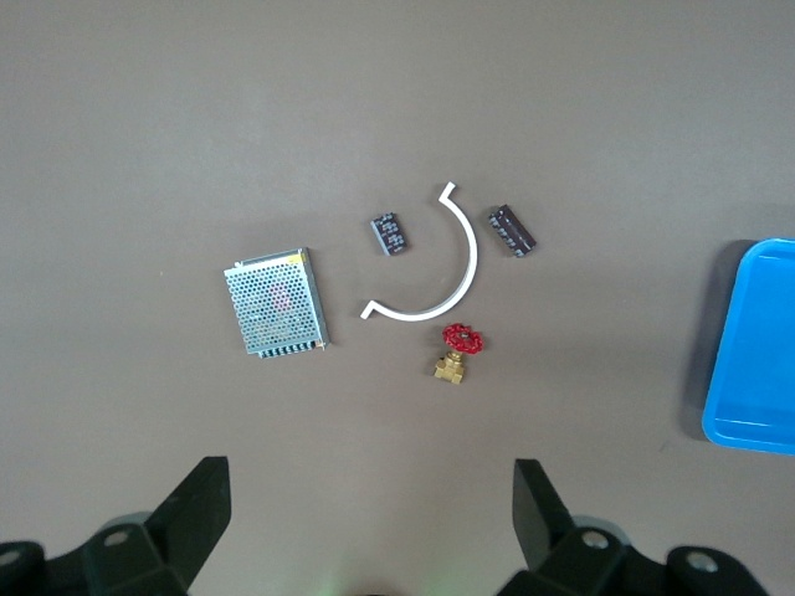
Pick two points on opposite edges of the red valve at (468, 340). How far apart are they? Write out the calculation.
Physical size ≈ 5.0 cm
Endpoints: (444, 332), (482, 345)
Apparent size = √((482 − 444)² + (345 − 332)²) = 40 px
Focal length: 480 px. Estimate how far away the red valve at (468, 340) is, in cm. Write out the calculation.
Distance from the camera = focal length × physical size / apparent size = 480 × 5.0 / 40 = 60.0 cm
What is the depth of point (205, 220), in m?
0.617
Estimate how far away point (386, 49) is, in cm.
56.7
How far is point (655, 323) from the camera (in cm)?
61.1
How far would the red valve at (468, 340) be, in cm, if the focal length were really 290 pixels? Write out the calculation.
Distance from the camera = focal length × physical size / apparent size = 290 × 5.0 / 40 = 36.2 cm
